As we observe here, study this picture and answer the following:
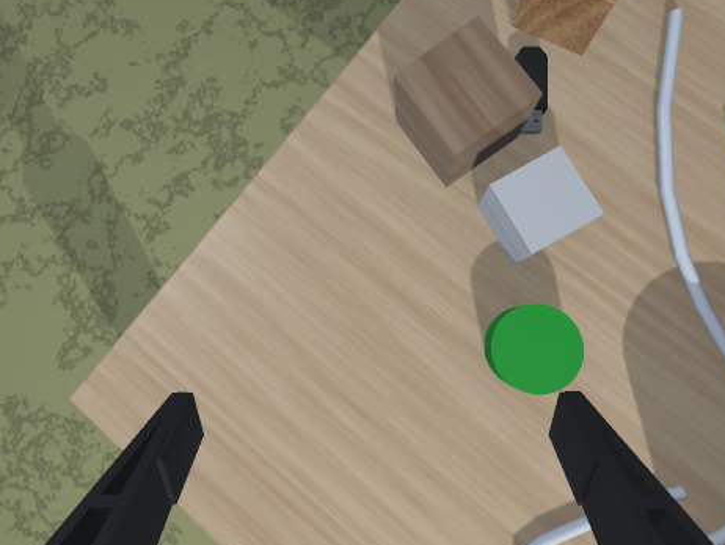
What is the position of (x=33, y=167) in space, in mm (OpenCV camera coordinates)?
(-759, -243, 1088)

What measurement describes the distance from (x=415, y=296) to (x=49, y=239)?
42.94 inches

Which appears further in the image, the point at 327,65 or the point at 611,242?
the point at 327,65

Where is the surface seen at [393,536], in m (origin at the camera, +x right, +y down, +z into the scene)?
(0.017, 0.141, 0.248)

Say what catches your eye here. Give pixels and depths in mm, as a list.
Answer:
- cylinder [534,349]: 231 mm
- cube [539,204]: 224 mm
- plug [540,76]: 261 mm

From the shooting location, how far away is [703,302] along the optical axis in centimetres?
24.2

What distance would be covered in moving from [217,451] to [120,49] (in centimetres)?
115.5

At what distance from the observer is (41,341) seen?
1.033 metres

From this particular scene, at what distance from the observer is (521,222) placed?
8.81 inches

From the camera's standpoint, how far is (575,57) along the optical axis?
271 mm

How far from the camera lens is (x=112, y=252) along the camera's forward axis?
104.4 centimetres

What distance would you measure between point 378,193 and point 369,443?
141 mm

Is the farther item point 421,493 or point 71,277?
point 71,277

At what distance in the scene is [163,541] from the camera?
95.4 cm

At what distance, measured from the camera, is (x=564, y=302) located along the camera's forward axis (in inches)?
10.03

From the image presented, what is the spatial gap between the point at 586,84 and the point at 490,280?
0.126m

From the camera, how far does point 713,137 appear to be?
258mm
